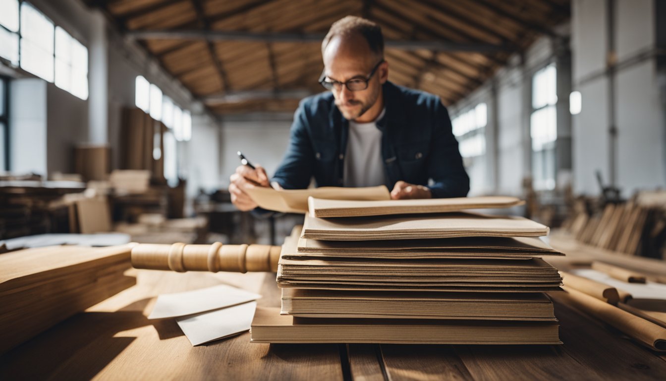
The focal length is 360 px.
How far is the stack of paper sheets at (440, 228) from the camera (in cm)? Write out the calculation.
Edges: (301, 228), (547, 227)
True size ≈ 31.9 cm
Size in the image = √((547 - 301)² + (228 - 227)²) = 246 px
Depth = focal length × true size / size in the image = 360 × 31.9 / 246 = 46.7 cm
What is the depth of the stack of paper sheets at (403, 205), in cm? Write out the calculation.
Edges: (308, 207), (521, 204)
True size ≈ 32.6 cm
Size in the image = √((521 - 308)² + (207 - 204)²) = 213 px
Depth = focal length × true size / size in the image = 360 × 32.6 / 213 = 55.1 cm
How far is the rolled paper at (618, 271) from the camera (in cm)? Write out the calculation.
Edges: (591, 264), (646, 281)
True size ≈ 12.5 cm
Size in the image = √((646 - 591)² + (281 - 264)²) = 58 px
Depth = focal length × true size / size in the image = 360 × 12.5 / 58 = 77.6 cm
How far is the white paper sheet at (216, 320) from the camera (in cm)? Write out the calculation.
Edges: (178, 326), (256, 306)
True size ≈ 12.6 cm
Size in the image = √((256 - 178)² + (326 - 306)²) = 81 px
Depth = focal length × true size / size in the image = 360 × 12.6 / 81 = 56.0 cm
